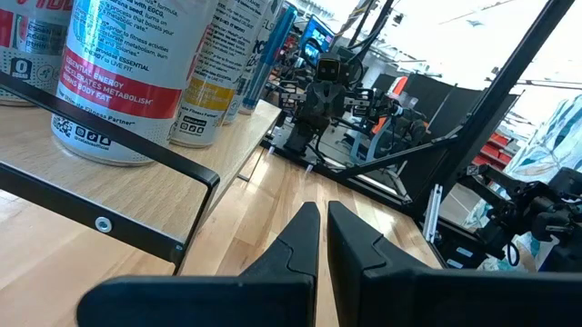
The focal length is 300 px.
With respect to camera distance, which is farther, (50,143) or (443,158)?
(443,158)

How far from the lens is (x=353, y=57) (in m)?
0.619

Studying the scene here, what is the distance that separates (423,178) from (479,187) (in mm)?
140

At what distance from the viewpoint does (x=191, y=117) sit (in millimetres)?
220

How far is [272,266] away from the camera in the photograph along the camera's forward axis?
0.061 metres

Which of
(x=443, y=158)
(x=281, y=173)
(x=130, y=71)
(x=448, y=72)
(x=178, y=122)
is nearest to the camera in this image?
(x=130, y=71)

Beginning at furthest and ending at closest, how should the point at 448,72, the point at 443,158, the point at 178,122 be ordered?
1. the point at 448,72
2. the point at 443,158
3. the point at 178,122

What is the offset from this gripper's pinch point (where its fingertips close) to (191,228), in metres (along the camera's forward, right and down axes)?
(0.022, -0.056, 0.009)

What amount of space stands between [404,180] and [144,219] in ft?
2.836

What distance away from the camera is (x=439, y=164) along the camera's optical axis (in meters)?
0.752

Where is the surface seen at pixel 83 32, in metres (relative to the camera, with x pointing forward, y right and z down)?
(0.137, -0.099, -0.063)

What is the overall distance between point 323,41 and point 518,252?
9.905 ft

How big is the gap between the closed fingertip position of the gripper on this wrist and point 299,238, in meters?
0.036

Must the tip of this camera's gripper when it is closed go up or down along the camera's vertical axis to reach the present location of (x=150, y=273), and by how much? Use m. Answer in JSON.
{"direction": "down", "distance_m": 0.084}

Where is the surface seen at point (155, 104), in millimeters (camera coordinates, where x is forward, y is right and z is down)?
(158, -74, -34)

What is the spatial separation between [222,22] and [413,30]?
577.9cm

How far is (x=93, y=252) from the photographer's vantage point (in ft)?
0.889

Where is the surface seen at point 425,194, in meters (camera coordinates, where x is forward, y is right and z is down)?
(0.775, 0.349, 0.076)

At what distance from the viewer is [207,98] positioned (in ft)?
0.710

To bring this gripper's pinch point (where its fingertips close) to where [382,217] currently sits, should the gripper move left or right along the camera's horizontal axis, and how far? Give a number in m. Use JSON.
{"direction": "right", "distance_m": 0.201}

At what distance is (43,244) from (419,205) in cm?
76.9

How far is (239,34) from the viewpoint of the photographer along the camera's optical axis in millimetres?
200

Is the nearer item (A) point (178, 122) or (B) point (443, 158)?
(A) point (178, 122)

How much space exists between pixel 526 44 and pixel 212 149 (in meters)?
0.776

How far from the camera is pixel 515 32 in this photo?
4.262 meters

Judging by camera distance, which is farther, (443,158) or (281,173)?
(443,158)

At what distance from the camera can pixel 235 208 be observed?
17.68 inches
